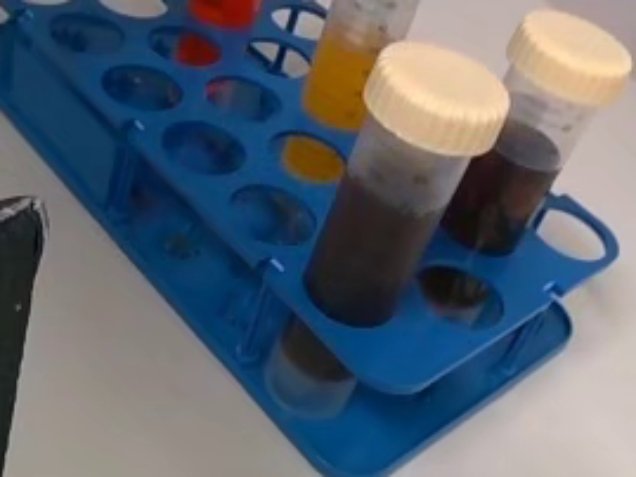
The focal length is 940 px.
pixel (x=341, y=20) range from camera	30.4 centimeters
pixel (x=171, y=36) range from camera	34.8 centimeters
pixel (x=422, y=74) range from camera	21.8 centimeters
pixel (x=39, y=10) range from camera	32.4 centimeters
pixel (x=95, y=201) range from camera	31.6 centimeters
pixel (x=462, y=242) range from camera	29.8 centimeters
